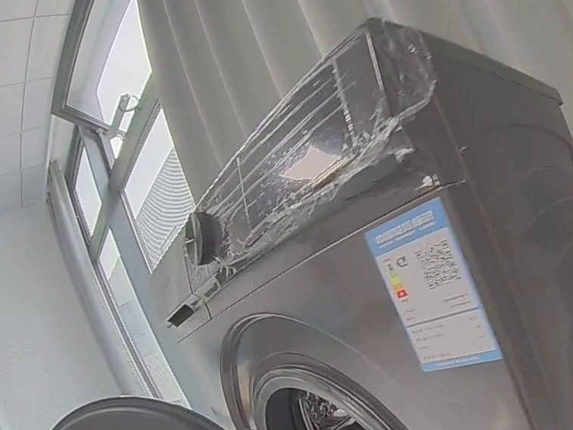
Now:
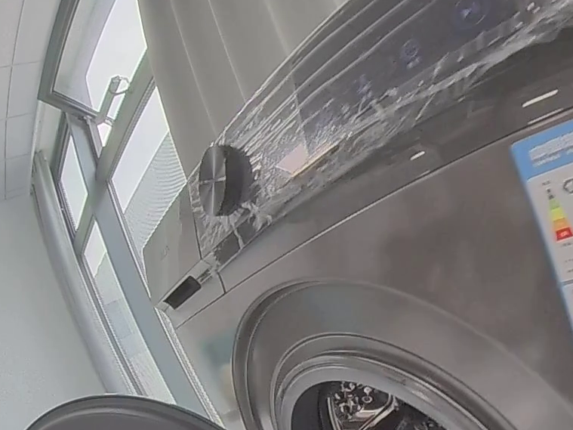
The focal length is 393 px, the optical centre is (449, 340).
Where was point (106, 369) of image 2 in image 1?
[120, 368]
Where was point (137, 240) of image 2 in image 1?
[149, 247]
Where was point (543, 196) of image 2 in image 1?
[386, 268]
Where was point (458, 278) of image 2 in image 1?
[349, 320]
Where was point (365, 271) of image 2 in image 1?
[296, 311]
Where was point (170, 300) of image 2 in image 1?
[172, 320]
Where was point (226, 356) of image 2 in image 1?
[216, 366]
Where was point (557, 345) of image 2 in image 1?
[415, 369]
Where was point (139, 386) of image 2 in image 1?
[151, 383]
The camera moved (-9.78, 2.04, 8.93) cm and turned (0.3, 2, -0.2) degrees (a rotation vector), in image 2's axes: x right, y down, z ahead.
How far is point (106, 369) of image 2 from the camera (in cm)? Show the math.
Same point in image 1: (120, 368)
Lens distortion: too large to triangulate
Depth by eye: about 277.0 cm
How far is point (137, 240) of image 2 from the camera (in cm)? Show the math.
Same point in image 1: (149, 247)
Lens distortion: too large to triangulate
Depth by eye: about 204.3 cm
